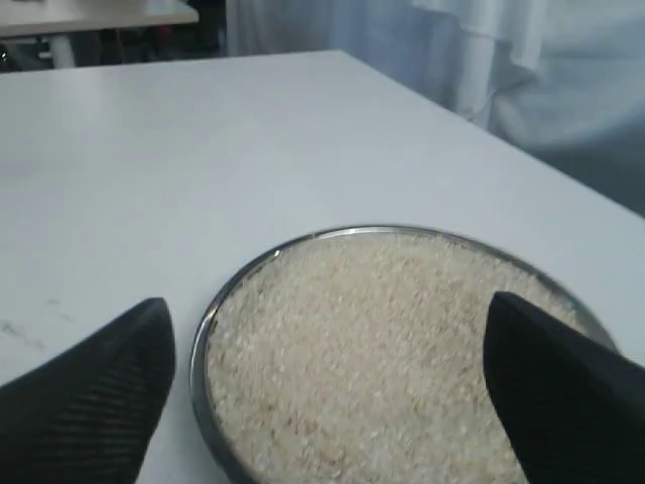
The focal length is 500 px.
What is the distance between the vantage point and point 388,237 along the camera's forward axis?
366 millimetres

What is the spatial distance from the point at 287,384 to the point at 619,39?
28.25 inches

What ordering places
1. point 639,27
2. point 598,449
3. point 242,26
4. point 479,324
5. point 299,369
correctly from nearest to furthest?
point 598,449, point 299,369, point 479,324, point 639,27, point 242,26

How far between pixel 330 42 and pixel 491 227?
3.548 feet

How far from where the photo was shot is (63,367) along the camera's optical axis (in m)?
0.082

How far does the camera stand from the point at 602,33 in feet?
2.391

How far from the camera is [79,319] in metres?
0.342

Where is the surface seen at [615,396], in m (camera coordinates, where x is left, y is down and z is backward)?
(-0.043, 0.025, -0.073)

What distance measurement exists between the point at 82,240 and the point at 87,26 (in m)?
1.138

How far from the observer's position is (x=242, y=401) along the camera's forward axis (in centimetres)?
24.5

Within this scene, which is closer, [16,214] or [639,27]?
[16,214]

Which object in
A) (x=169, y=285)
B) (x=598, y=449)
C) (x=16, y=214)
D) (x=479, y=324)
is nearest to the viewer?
(x=598, y=449)

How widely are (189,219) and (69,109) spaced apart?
362 mm

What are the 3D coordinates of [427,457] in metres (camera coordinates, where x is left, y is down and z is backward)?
(-0.049, 0.109, -0.231)

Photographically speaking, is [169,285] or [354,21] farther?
[354,21]

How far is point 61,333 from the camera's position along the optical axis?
331mm

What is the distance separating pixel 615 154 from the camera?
705 millimetres

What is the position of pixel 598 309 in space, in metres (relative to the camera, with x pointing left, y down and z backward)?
(-0.197, 0.063, -0.358)

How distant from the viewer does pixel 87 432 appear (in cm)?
7.7

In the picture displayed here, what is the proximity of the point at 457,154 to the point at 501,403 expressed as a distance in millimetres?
515

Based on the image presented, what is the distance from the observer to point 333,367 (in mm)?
260

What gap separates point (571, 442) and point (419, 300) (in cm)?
23.0

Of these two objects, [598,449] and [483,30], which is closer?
[598,449]
